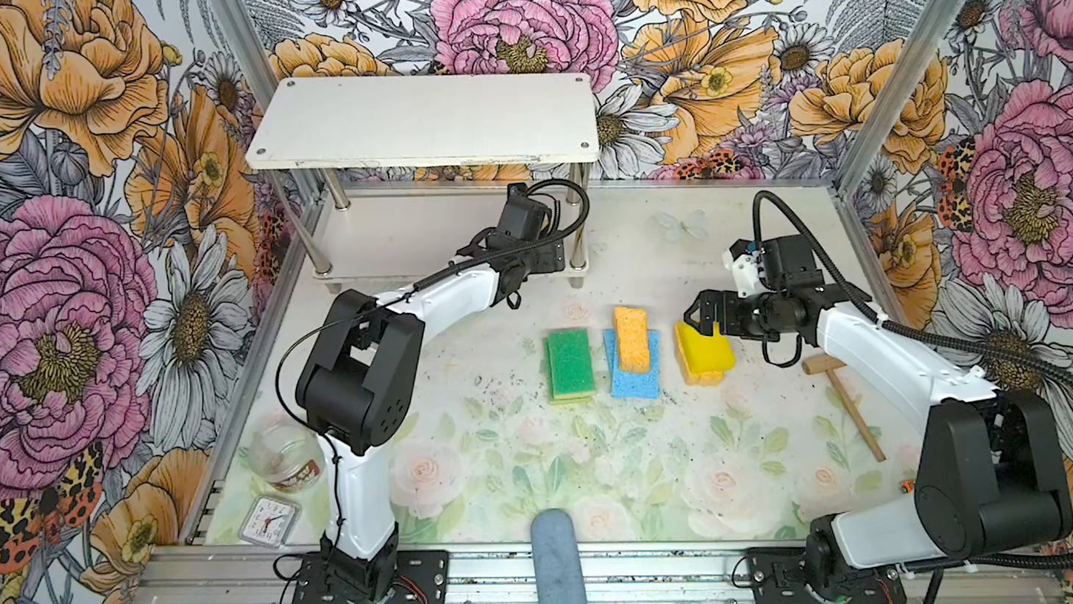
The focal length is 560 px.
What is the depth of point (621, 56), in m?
1.053
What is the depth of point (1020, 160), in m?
0.822
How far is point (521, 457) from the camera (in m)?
0.862
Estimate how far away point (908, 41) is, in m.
1.025
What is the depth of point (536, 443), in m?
0.875
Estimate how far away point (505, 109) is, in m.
0.867
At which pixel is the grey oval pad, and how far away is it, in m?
(561, 588), 0.714 m
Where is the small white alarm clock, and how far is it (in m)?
(266, 521), 0.779 m
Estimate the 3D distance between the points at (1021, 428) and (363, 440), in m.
0.574
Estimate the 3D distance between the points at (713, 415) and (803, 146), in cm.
64.7
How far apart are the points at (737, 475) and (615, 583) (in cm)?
23.8
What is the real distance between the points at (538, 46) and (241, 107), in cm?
55.2
